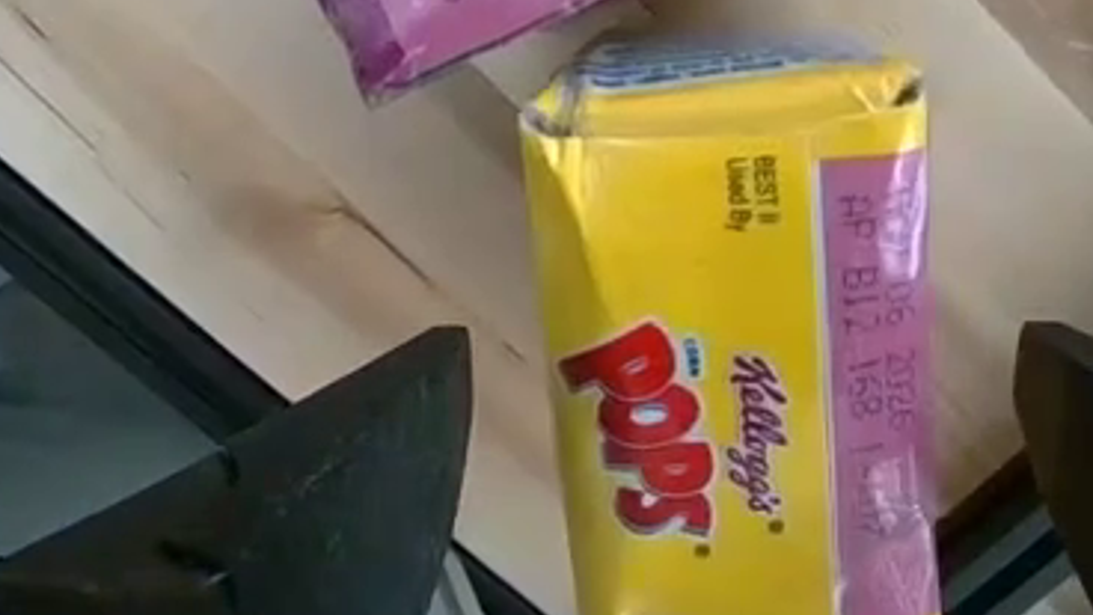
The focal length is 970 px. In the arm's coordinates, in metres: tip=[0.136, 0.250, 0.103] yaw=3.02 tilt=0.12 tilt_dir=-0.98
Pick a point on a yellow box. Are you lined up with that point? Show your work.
Yellow box: at (726, 164)
Spot straight below the gripper: (754, 361)
Error right in the picture: about -0.004 m
Error up in the picture: about 0.025 m
Picture right, in the arm's axes = (cos(yaw), sin(yaw)) = (cos(3.02), sin(3.02)) = (-0.993, 0.121)
Picture up, in the arm's axes = (-sin(yaw), cos(yaw)) = (-0.121, -0.993)
Move = error right * picture right + error up * picture up = -0.004 * (-0.993, 0.121) + 0.025 * (-0.121, -0.993) = (0.001, -0.025) m
Target = tip + move = (0.136, 0.250) + (0.001, -0.025) = (0.137, 0.225) m
Length of the move = sqrt(0.001^2 + (-0.025)^2) = 0.025 m
Lined up (within 0.02 m)? 0.025 >= 0.02, so no
